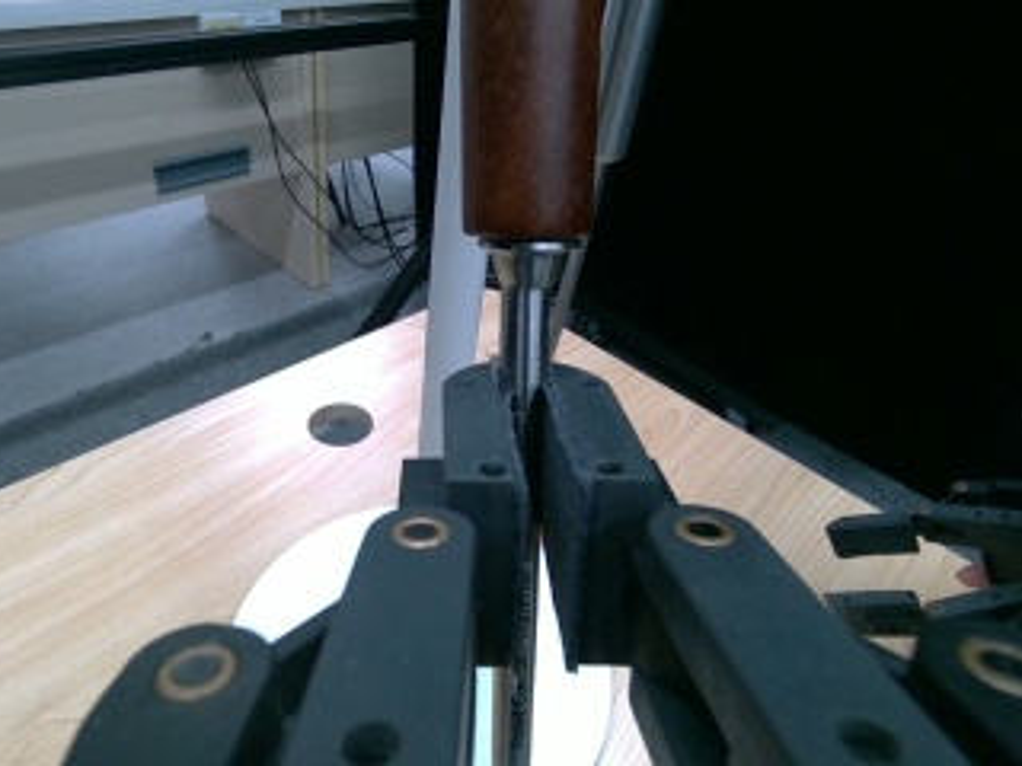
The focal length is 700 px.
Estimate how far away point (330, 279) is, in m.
1.805
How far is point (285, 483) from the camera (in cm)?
48.0
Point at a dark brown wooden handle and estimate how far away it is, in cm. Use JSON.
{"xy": [528, 39], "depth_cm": 8.9}
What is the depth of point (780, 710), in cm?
5.0
